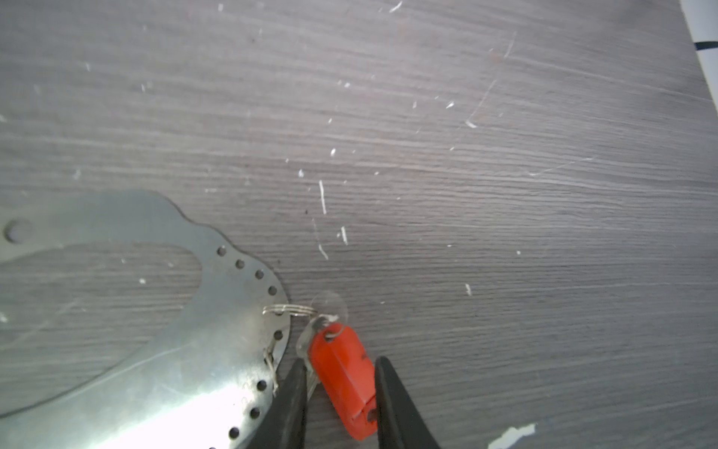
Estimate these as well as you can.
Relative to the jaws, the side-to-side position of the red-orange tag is 0.2 centimeters left.
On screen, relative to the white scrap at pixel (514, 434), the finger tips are higher.
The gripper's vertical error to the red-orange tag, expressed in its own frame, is 0.3 centimeters up.
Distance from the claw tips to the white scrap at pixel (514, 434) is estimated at 10.2 centimeters.
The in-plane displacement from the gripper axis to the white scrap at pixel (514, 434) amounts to 8.5 centimeters right and 5.6 centimeters down.
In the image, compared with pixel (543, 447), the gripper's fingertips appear higher.
